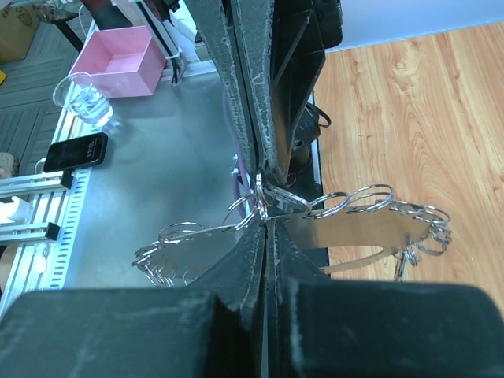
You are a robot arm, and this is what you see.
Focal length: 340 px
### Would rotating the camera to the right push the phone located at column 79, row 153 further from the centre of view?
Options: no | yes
yes

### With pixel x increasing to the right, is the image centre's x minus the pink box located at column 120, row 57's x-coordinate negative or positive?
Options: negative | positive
positive

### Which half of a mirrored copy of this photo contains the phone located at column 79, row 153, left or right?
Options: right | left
right

